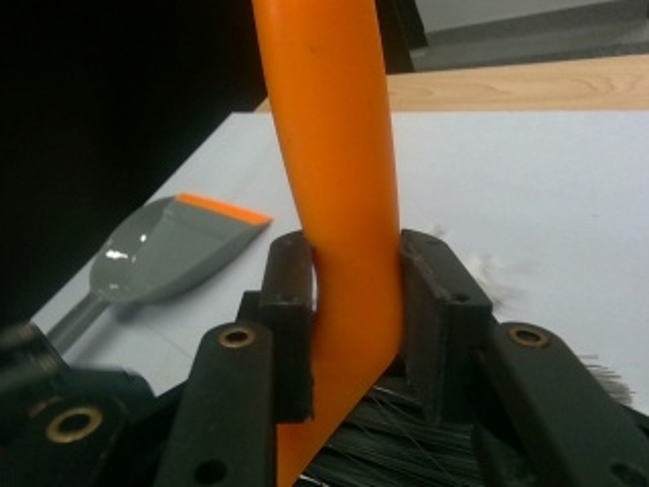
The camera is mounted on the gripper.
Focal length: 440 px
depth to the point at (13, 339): 18 centimetres
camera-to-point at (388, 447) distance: 23 centimetres
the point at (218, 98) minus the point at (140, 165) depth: 12 centimetres
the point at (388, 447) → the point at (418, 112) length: 31 centimetres
